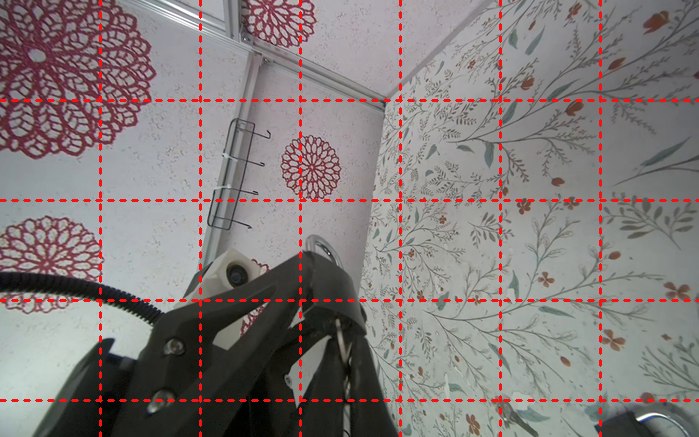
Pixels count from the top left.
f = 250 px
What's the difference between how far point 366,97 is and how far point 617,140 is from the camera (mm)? 519
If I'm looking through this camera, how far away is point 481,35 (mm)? 405
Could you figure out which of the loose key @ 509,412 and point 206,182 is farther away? point 206,182
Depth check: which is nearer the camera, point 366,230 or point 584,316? point 584,316
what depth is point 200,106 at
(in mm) 584
